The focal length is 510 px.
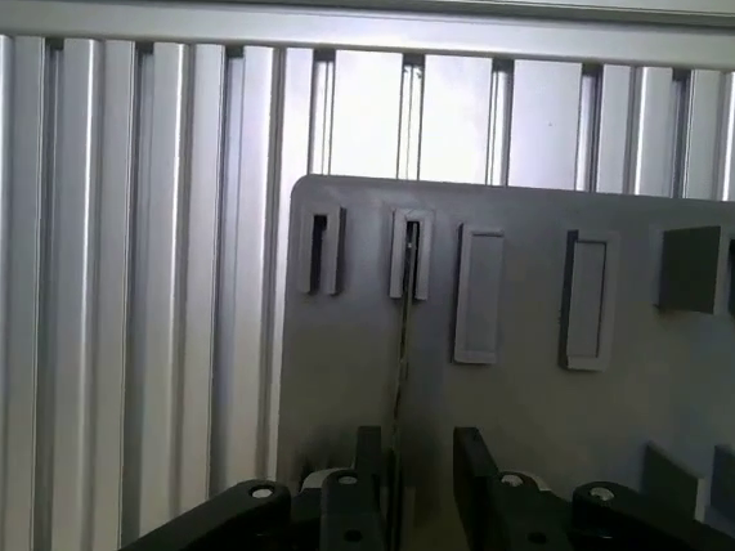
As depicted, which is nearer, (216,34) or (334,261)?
(334,261)

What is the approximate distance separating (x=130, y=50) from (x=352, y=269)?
13.9 cm

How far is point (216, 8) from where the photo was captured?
0.231 m

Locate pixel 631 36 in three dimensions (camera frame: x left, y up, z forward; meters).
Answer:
(-0.117, 0.106, 0.222)

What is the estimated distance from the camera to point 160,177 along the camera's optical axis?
22.8 cm

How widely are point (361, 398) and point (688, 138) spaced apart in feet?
0.610

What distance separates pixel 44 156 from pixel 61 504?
157 mm

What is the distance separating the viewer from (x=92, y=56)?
0.749 ft

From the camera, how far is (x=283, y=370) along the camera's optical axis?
0.220 m

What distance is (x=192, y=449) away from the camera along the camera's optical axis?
228 millimetres

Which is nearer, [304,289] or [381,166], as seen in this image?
[304,289]

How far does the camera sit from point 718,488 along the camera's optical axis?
21.1 cm

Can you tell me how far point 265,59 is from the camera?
0.226 meters

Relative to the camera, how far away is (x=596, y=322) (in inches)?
8.18

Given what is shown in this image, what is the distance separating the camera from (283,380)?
0.220 m

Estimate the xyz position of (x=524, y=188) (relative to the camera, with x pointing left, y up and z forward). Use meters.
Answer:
(-0.067, 0.037, 0.217)

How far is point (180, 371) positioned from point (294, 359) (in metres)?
0.053

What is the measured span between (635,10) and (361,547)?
24.4cm

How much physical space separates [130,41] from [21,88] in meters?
0.053

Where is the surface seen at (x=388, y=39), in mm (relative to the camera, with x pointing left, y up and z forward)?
(-9, 104, 225)

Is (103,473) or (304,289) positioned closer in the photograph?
(304,289)
